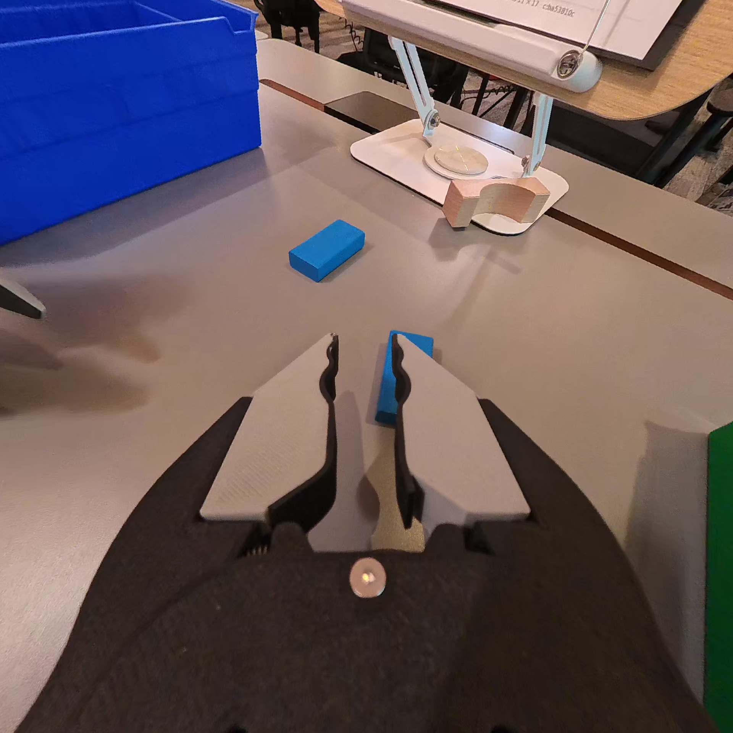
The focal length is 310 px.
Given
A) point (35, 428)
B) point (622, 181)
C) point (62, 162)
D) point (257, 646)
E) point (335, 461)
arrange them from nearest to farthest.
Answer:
point (257, 646), point (335, 461), point (35, 428), point (62, 162), point (622, 181)

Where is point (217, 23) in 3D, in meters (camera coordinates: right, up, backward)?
(-0.119, 0.274, -0.246)

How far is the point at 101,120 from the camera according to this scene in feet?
0.752

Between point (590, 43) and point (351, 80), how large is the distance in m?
0.445

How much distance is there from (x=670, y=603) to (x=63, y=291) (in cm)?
39.9

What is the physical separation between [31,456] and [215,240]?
0.616ft

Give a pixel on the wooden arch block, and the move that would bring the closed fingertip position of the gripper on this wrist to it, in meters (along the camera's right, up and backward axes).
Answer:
(496, 202), offset (0.128, 0.147, -0.149)

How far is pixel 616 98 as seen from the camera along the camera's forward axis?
0.188 metres

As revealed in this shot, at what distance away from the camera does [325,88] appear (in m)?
0.466

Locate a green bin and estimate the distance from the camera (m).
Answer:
(720, 575), 0.147 m

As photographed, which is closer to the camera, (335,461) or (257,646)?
(257,646)

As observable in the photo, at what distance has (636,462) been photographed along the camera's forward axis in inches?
7.28

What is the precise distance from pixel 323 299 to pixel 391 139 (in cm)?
28.3

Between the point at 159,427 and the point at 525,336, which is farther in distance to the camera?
the point at 525,336

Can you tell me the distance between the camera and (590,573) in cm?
5.4

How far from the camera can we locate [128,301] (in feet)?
0.707

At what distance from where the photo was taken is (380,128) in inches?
16.04

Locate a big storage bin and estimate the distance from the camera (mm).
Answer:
(119,111), 234 mm

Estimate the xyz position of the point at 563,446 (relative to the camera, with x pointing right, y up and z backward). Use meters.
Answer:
(0.119, -0.049, -0.186)

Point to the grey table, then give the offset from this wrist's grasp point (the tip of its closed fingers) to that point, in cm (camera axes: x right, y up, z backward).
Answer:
(555, 357), offset (13.8, -0.8, -7.1)

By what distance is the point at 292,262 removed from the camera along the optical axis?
0.244 meters
